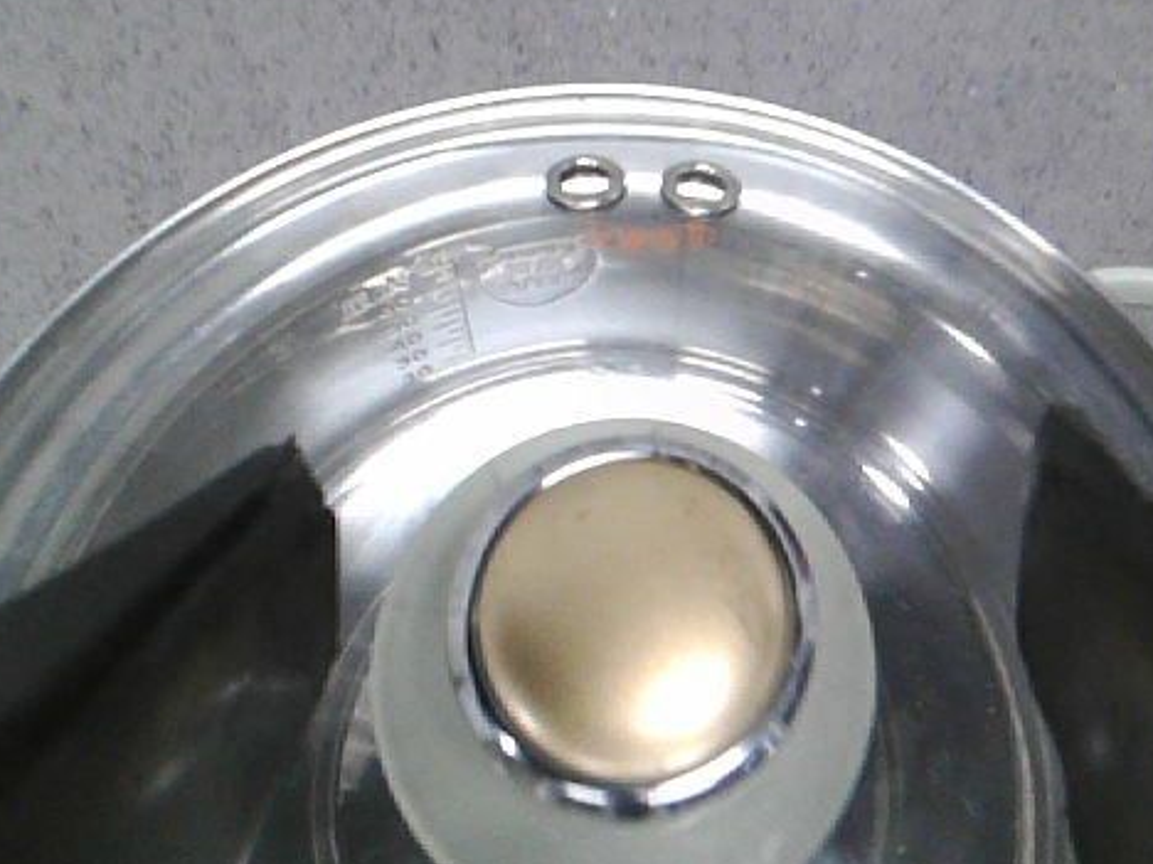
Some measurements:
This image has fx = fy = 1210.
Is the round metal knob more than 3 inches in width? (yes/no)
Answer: No
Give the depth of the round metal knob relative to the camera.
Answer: 5.7 inches
